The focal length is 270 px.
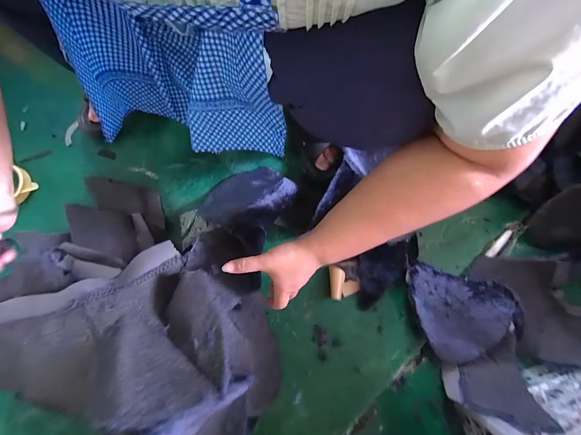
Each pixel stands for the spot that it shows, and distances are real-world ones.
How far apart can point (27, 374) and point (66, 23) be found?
1.418 feet

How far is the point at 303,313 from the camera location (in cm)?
52.4

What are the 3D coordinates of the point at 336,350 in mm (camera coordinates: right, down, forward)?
(86, 250, 509)

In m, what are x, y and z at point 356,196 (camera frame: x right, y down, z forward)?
(0.076, -0.024, 0.308)

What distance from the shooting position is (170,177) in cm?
57.2

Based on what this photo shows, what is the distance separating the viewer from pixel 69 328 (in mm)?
322

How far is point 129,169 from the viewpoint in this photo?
1.878ft

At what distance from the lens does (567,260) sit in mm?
504

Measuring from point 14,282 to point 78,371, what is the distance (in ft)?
0.569

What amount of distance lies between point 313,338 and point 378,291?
0.507ft

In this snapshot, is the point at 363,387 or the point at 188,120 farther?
the point at 363,387

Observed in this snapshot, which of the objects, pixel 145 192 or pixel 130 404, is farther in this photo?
pixel 145 192

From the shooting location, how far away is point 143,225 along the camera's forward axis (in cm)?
52.0

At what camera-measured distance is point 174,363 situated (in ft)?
0.978

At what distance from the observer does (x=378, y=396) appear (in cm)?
49.8

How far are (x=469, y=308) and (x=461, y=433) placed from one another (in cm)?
23.5

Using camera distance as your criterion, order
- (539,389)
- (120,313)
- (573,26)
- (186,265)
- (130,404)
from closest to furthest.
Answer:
1. (573,26)
2. (130,404)
3. (120,313)
4. (186,265)
5. (539,389)

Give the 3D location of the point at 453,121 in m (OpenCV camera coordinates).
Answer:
(0.120, -0.070, 0.199)

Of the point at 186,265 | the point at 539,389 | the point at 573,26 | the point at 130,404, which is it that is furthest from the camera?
the point at 539,389

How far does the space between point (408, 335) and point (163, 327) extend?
44.2 cm

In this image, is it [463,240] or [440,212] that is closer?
[440,212]

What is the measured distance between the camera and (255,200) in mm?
490

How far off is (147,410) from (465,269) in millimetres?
583
